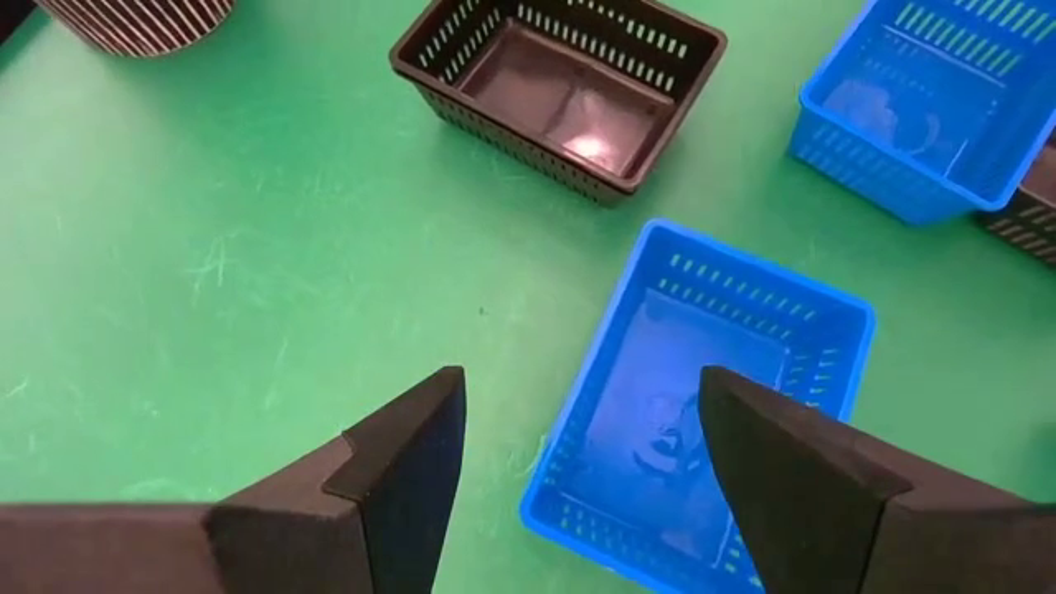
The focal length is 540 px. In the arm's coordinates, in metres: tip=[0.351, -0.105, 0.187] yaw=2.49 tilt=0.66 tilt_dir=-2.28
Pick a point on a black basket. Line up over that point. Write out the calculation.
Black basket: at (566, 76)
Going straight down, the gripper lands at: (545, 436)
Error right in the image ≈ 0.020 m
Error up in the image ≈ 0.231 m
Image right, in the arm's axes = (cos(yaw), sin(yaw)) = (cos(2.49), sin(2.49)) = (-0.795, 0.606)
Image up, in the arm's axes = (-sin(yaw), cos(yaw)) = (-0.606, -0.795)
Move = error right × image right + error up × image up = 0.020 × (-0.795, 0.606) + 0.231 × (-0.606, -0.795) = (-0.156, -0.172) m
New position = tip + move = (0.351, -0.105) + (-0.156, -0.172) = (0.195, -0.277) m
Length of the move = √((-0.156)² + (-0.172)²) = 0.232 m
Lined up before moving (within 0.02 m)? 0.232 ≥ 0.02, so no
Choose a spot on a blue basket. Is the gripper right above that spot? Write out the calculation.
Blue basket: at (710, 306)
Going straight down, the gripper lands at: (545, 436)
Error right in the image ≈ 0.093 m
Error up in the image ≈ 0.071 m
Image right, in the arm's axes = (cos(yaw), sin(yaw)) = (cos(2.49), sin(2.49)) = (-0.795, 0.606)
Image up, in the arm's axes = (-sin(yaw), cos(yaw)) = (-0.606, -0.795)
Move = error right × image right + error up × image up = 0.093 × (-0.795, 0.606) + 0.071 × (-0.606, -0.795) = (-0.117, 0.000) m
New position = tip + move = (0.351, -0.105) + (-0.117, 0.000) = (0.234, -0.105) m
Length of the move = √((-0.117)² + 0.000²) = 0.117 m
Lined up (within 0.02 m)? 0.117 ≥ 0.02, so no
